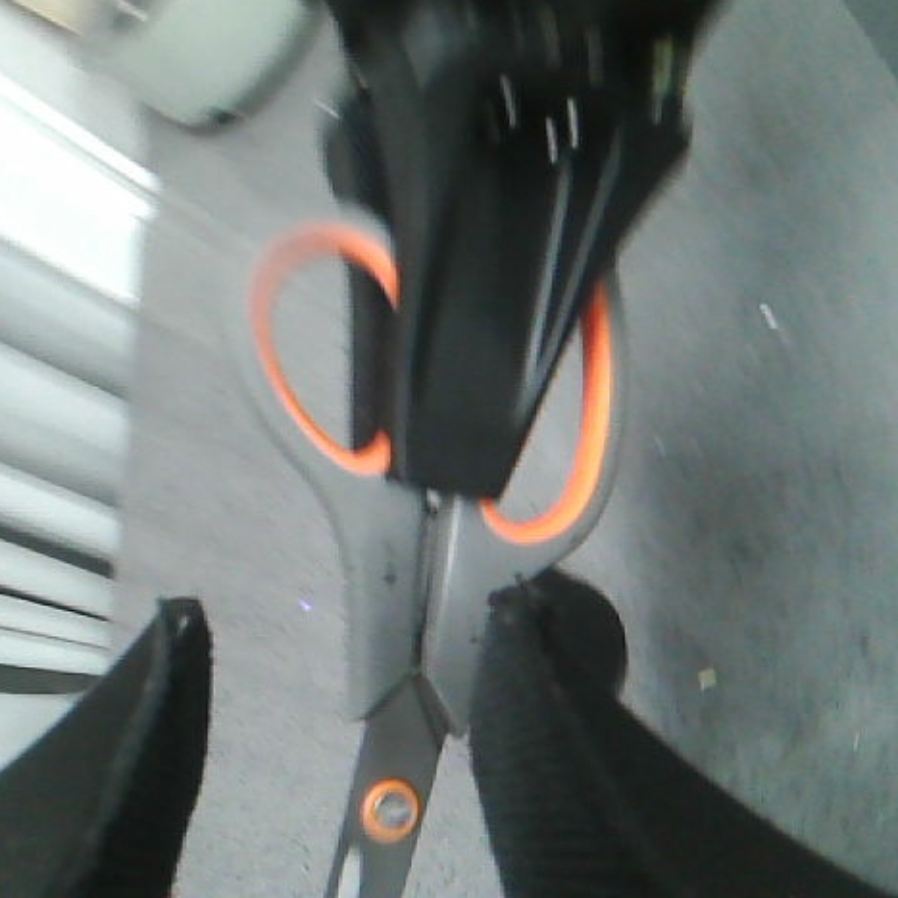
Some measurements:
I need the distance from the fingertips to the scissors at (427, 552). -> approximately 64 mm
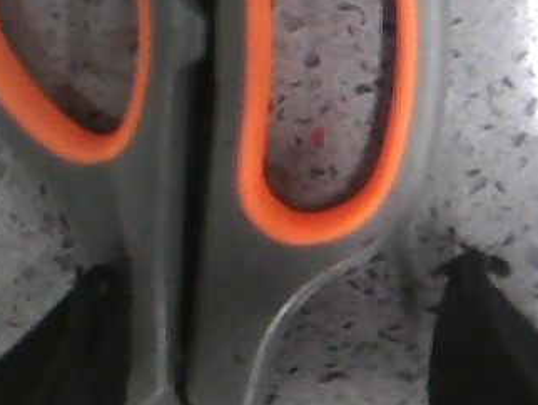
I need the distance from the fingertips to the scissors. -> approximately 15 mm
